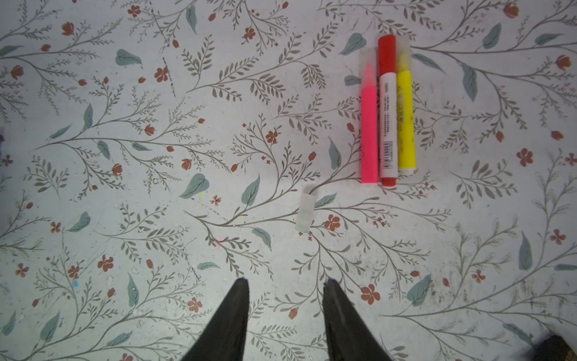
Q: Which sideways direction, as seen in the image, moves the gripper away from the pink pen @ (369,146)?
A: left
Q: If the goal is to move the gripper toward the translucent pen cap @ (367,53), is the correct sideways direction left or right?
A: right
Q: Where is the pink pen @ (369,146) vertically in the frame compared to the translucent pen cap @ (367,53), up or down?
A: down
